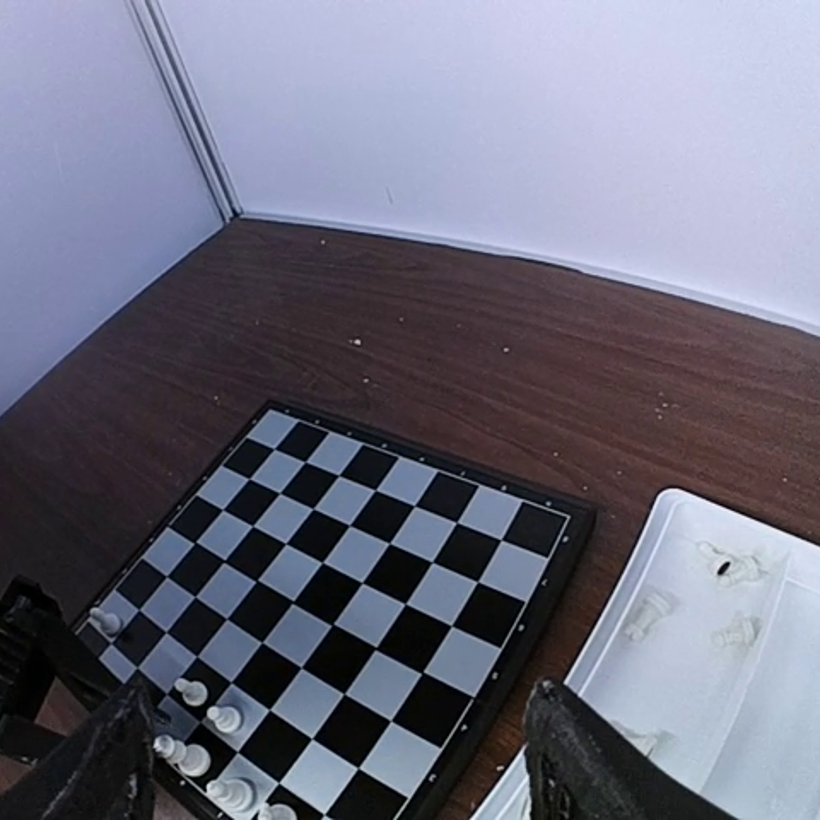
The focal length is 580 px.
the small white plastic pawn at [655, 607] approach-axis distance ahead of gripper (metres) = 0.148
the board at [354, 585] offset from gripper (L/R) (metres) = 0.012 to the right
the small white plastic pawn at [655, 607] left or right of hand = right
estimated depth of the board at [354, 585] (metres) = 0.346
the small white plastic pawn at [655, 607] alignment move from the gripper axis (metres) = 0.180 to the right, 0.129 down
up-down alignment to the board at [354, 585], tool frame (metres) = 0.153 down
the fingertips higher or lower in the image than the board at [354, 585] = lower
